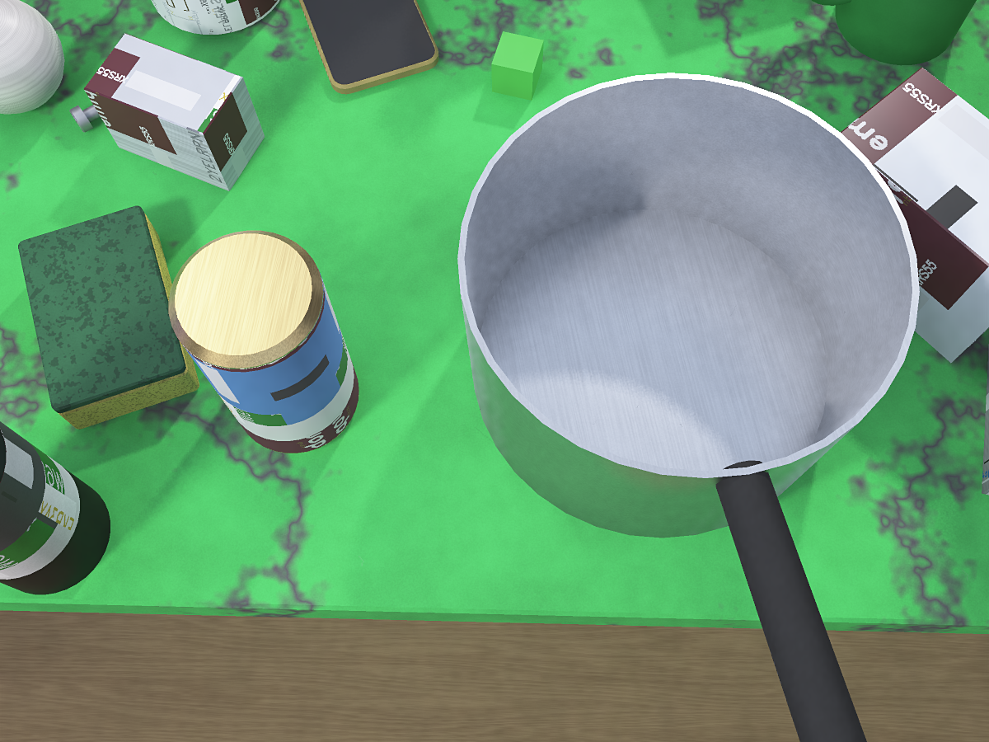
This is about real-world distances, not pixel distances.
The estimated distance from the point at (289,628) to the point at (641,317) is 756 millimetres.
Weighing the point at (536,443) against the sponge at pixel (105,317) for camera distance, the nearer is the point at (536,443).
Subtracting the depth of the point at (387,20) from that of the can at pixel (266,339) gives -210 millimetres.
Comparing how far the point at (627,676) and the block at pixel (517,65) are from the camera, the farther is the point at (627,676).
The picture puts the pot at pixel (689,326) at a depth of 541 millimetres.
